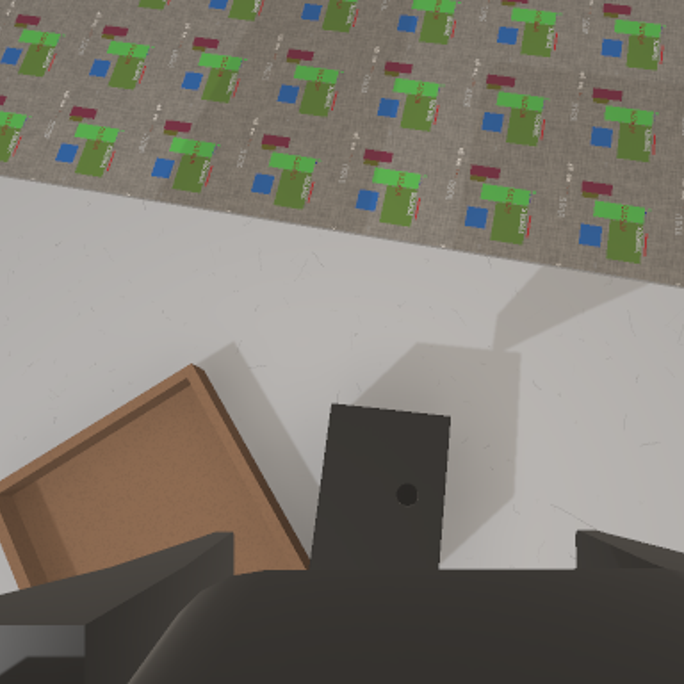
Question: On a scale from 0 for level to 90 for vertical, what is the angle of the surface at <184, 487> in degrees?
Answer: 0 deg

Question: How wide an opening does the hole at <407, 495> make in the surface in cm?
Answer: 0.8 cm

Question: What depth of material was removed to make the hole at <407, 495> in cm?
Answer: 0.6 cm

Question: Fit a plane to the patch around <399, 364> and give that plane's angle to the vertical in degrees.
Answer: 90 deg

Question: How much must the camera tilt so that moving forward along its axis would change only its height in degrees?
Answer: 16 deg

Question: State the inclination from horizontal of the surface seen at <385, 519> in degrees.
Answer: 0 deg

